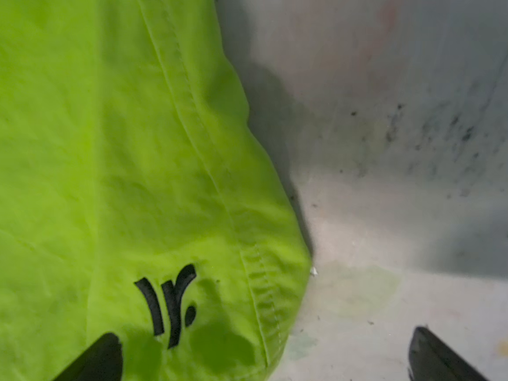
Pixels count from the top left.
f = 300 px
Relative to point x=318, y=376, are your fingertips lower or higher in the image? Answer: higher
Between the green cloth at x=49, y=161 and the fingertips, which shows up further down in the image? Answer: the fingertips
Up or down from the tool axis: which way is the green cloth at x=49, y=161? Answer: up
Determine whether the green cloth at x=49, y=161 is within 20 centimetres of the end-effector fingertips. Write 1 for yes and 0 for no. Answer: 1
